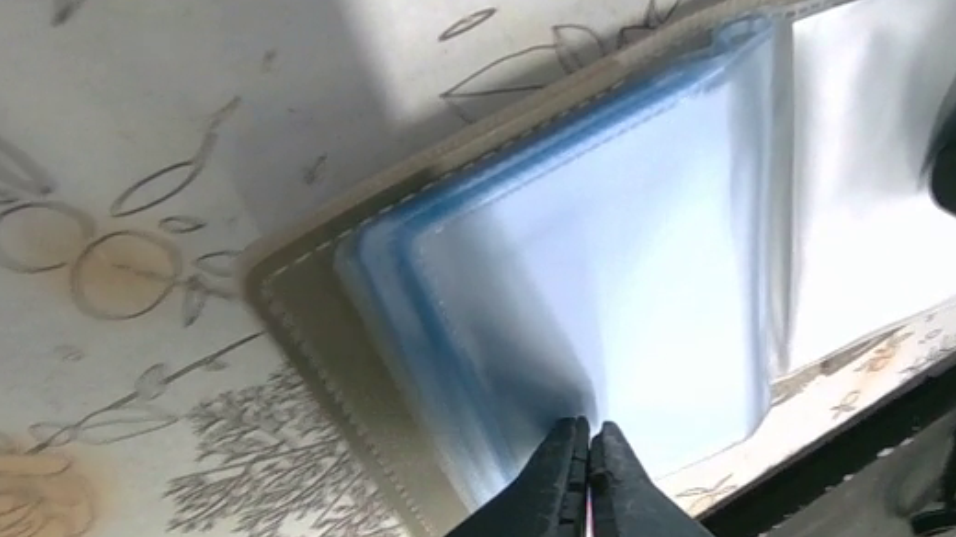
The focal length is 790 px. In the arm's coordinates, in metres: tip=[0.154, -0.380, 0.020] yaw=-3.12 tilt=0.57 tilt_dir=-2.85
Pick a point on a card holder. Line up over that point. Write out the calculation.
Card holder: at (561, 269)
Going straight down, the gripper lands at: (563, 407)
Gap right in the picture ≈ -0.004 m
Gap up in the picture ≈ 0.041 m
Picture right, in the arm's axes = (cos(yaw), sin(yaw)) = (cos(-3.12), sin(-3.12)) = (-1.000, -0.022)
Picture up, in the arm's axes = (-sin(yaw), cos(yaw)) = (0.022, -1.000)
Move = gap right × picture right + gap up × picture up = -0.004 × (-1.000, -0.022) + 0.041 × (0.022, -1.000) = (0.005, -0.041) m
Target = tip + move = (0.154, -0.380) + (0.005, -0.041) = (0.159, -0.421) m
Distance to move = √(0.005² + (-0.041)²) = 0.041 m
Lined up to begin with (within 0.02 m)? 0.041 ≥ 0.02, so no
